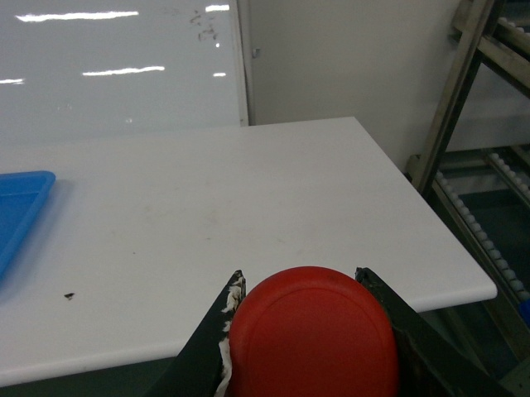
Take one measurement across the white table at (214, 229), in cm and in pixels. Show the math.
Actual size: about 60.6 cm
Opposite edges: (14, 265), (417, 193)
Apparent size = sqrt((417 - 14)^2 + (265 - 193)^2) = 409 px
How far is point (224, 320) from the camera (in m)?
0.074
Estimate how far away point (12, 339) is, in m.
0.370
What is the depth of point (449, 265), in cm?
44.8
